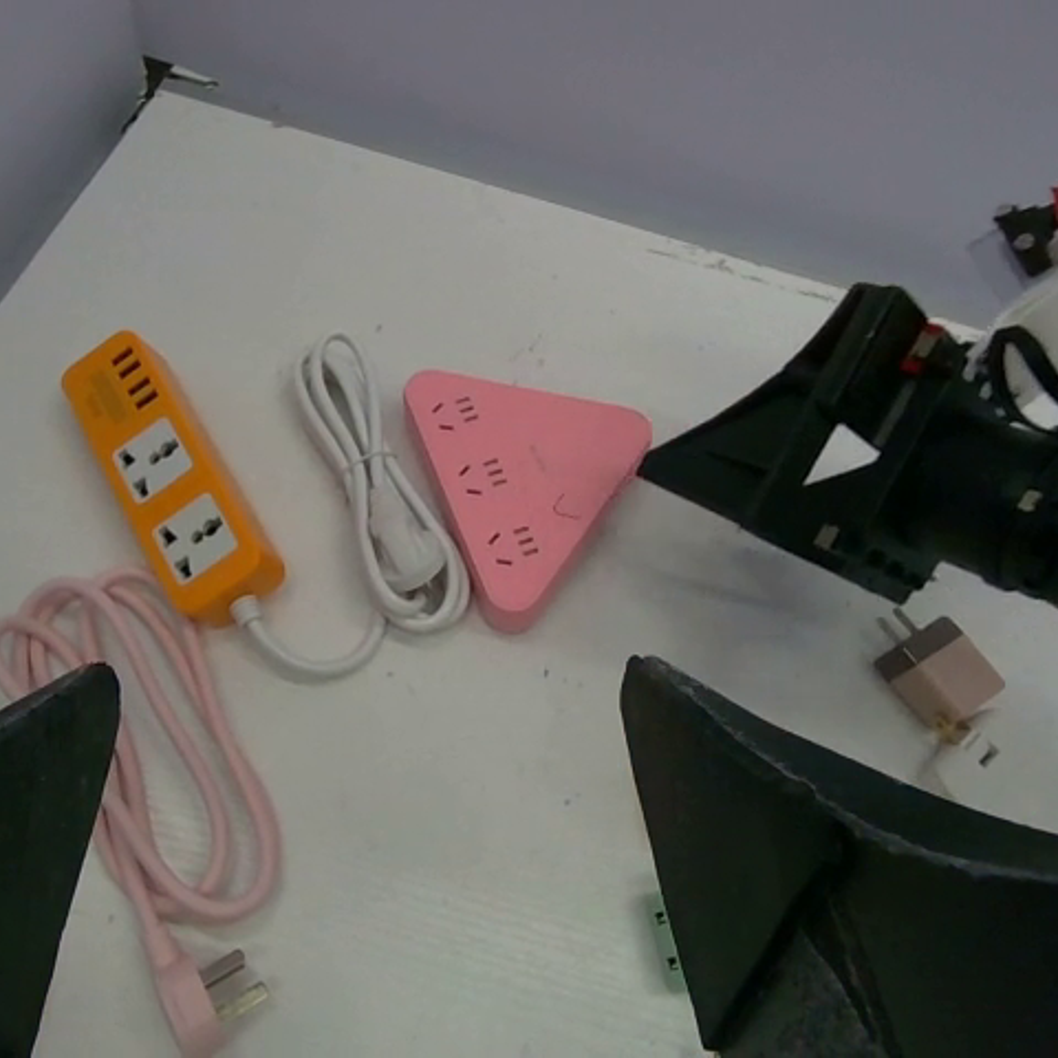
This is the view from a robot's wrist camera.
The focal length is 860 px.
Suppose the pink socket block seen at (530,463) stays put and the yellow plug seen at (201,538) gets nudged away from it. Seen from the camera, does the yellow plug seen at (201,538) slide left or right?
left
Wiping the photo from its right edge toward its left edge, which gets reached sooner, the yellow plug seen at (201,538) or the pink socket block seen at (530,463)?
the pink socket block
